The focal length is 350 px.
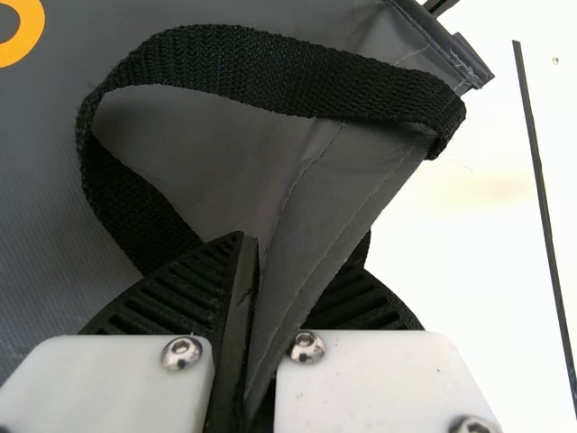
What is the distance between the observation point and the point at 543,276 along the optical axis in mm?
474

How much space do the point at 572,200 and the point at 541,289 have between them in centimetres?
15.0

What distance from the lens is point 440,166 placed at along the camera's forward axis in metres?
0.425

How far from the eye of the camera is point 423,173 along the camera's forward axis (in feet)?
1.360

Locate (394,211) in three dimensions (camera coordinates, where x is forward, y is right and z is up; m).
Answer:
(0.391, 0.118, -0.001)

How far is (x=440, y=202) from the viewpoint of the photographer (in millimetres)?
419

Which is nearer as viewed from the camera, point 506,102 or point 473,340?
point 473,340

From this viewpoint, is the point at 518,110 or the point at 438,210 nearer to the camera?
the point at 438,210

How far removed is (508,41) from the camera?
1.658ft

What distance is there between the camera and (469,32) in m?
0.474

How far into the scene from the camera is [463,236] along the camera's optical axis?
16.84 inches

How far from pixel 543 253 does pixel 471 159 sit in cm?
17.3

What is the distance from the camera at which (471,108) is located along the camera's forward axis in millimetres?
458

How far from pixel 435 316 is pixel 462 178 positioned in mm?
173

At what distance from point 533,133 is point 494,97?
0.279 ft

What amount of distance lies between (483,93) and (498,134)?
5.9 cm

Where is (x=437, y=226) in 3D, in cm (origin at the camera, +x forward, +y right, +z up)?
(41.3, 17.6, -1.9)

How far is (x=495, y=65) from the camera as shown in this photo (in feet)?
1.600

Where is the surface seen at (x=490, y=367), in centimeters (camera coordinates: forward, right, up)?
(42.3, 24.6, -19.0)

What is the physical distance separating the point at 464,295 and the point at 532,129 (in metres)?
0.273
